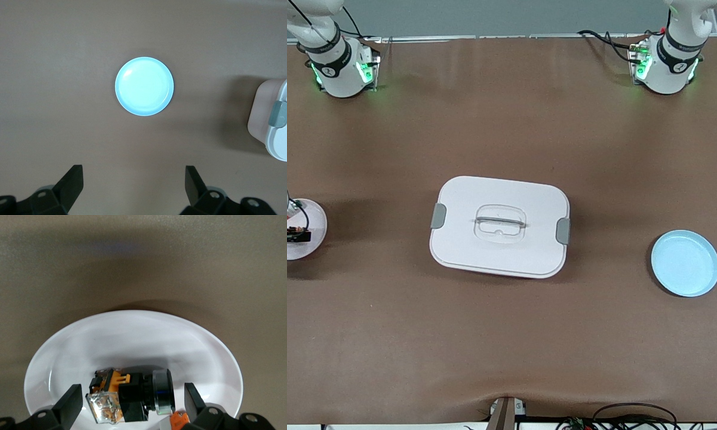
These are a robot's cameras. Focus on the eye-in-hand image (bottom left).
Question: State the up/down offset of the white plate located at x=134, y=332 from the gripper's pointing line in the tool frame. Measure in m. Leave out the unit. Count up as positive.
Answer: +0.056

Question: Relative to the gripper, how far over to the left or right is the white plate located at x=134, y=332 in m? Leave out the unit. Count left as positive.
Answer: -0.003

